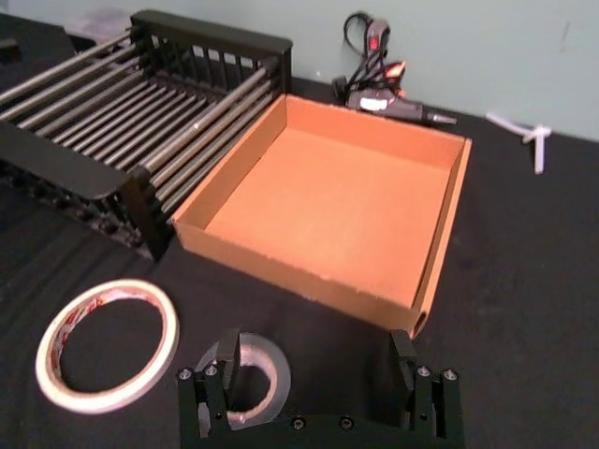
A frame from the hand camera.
The silver tape at pixel column 255, row 371 lies at roughly 24.7 cm from the camera.
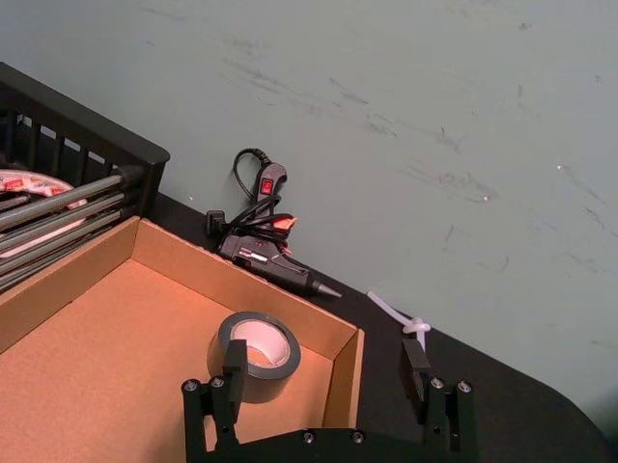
The spot at pixel column 330, row 424 lies at roughly 24.4 cm from the camera.
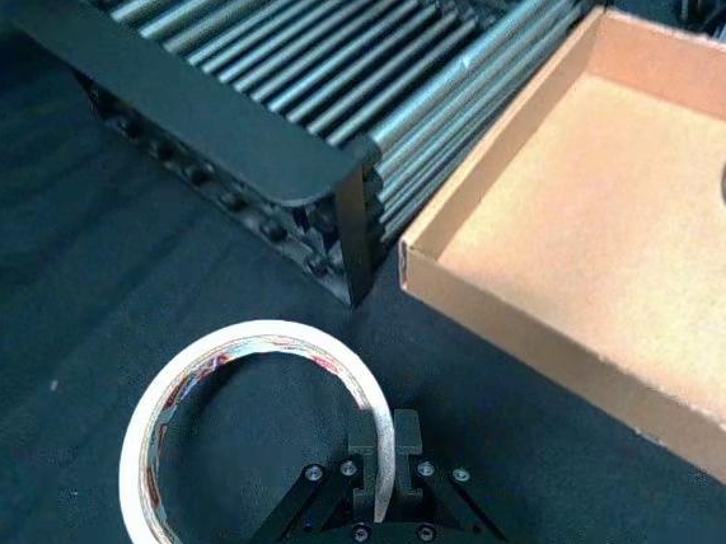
The spot at pixel column 219, row 469 lies at roughly 20.1 cm from the camera.
